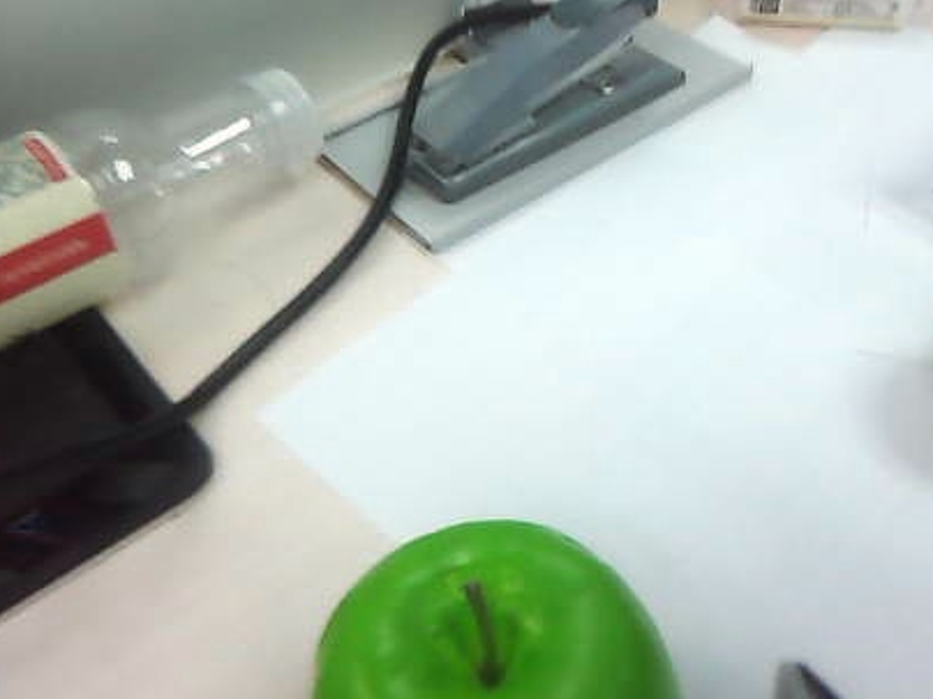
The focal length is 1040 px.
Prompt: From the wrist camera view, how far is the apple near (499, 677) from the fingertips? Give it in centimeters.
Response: 12 cm

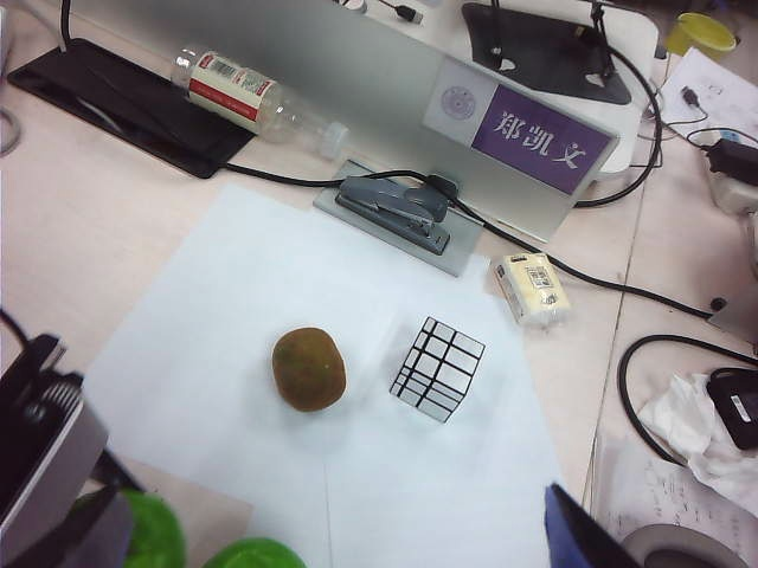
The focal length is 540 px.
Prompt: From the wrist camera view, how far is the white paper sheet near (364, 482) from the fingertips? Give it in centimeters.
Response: 37 cm

